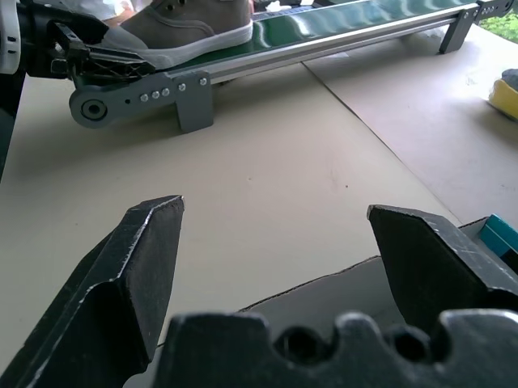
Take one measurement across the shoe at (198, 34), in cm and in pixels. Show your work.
Real size ≈ 14.1 cm
Edges: (106, 34), (252, 34)
Size in the image = 252 - 106 = 146 px
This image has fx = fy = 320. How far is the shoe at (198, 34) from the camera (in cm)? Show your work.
Distance from the camera = focal length * real size / size in the image = 320 * 14.1 / 146 = 30.9 cm
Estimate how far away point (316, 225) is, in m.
0.258
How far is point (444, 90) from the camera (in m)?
0.423
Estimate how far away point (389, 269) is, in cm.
9.3
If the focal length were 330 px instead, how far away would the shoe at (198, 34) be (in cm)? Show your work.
Distance from the camera = focal length * real size / size in the image = 330 * 14.1 / 146 = 31.9 cm
